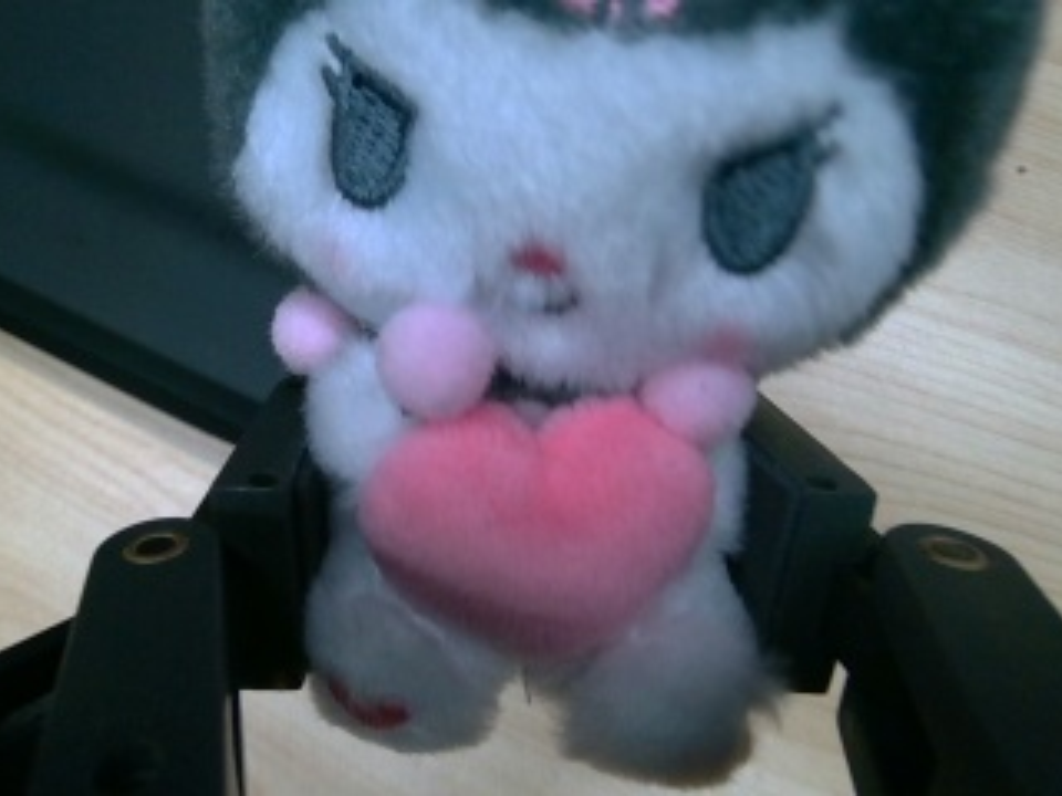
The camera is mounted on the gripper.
Estimate the camera's range to the plush toy at (599,200). Report lengths in millimeters. No need to be exact. 61
Estimate the camera's range to the pink heart at (535,522). Report lengths in millimeters. No need to be exact. 68
Does the pink heart at (535,522) stretch wider than 10 mm? Yes.
Give the 3D distance separating the pink heart at (535,522) and the plush toy at (599,200). Report lengths in millimeters. No need to be exact. 30
